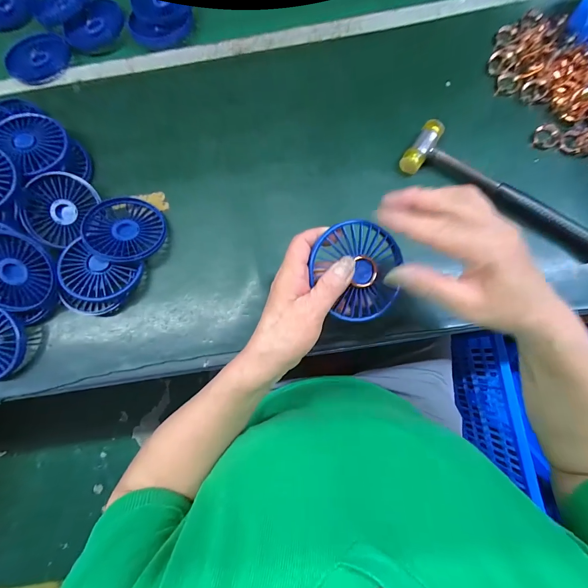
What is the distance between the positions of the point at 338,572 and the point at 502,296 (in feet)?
0.64

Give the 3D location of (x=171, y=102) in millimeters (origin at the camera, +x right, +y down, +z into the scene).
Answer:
(-162, -253, 401)

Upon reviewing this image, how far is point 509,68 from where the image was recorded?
37.4 cm

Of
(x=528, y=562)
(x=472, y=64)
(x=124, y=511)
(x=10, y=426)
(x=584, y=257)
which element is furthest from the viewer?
(x=10, y=426)

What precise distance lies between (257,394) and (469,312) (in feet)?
0.59

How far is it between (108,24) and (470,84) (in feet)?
1.62

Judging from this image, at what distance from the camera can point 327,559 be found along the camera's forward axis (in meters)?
0.16

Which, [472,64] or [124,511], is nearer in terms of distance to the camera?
[124,511]

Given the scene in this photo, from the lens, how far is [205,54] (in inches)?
16.17

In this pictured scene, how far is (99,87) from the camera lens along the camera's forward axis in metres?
0.40

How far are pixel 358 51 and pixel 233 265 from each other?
1.050 ft

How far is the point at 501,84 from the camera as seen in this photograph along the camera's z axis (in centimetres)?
37.3

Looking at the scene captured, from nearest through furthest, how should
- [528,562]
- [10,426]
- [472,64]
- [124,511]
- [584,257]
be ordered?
[528,562] < [124,511] < [584,257] < [472,64] < [10,426]

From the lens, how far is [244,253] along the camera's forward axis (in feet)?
1.18

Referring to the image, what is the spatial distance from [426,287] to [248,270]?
204 millimetres

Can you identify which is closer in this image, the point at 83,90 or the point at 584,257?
the point at 584,257

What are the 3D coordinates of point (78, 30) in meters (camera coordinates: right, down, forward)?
(-0.303, -0.370, 0.429)

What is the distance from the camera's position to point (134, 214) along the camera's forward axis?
0.36m

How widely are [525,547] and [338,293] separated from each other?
192 millimetres

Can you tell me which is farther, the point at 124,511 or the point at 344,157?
the point at 344,157

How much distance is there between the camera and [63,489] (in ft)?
3.54

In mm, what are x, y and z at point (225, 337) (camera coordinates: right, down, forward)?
(-78, 50, 338)

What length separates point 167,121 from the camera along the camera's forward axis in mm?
398
